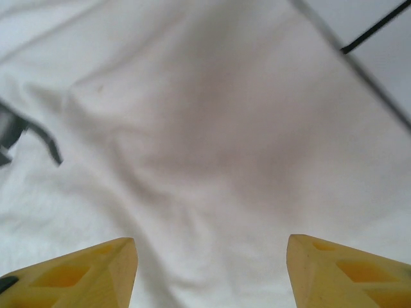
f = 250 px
from the fingertips, is the flat cream-white t-shirt at (212, 161) under 4 centimetres away
Yes or no?
no
